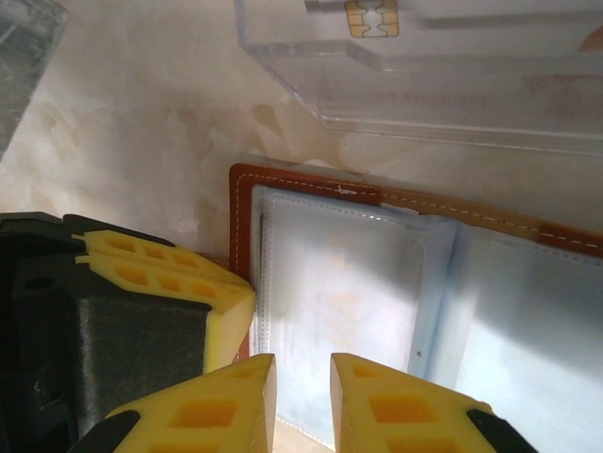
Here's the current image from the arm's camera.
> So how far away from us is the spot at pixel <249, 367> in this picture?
8.1 cm.
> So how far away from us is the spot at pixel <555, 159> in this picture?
9.4 cm.
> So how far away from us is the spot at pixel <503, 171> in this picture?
10.0 cm.
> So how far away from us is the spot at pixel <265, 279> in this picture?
14.0 cm.
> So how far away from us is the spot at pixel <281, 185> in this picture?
12.9 cm.
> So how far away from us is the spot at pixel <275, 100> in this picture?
12.6 cm.
